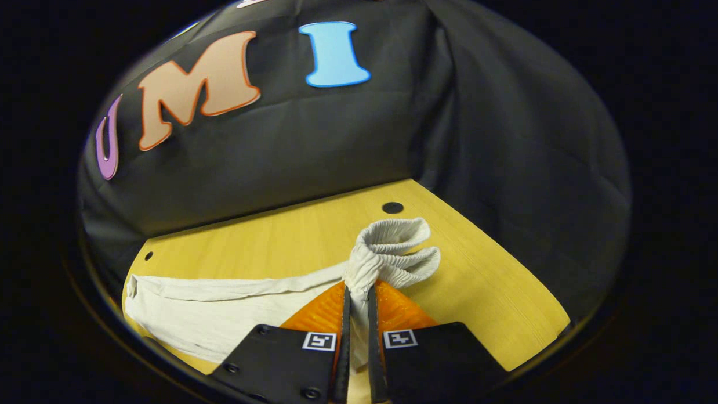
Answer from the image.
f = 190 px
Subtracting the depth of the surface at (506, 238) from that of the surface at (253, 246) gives -0.140m.
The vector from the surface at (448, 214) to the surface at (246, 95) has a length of 0.630m.
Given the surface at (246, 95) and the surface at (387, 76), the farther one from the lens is the surface at (387, 76).
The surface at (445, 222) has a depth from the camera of 0.426m.
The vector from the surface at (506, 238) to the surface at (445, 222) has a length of 0.391m.
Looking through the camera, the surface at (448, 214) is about 0.458m away.
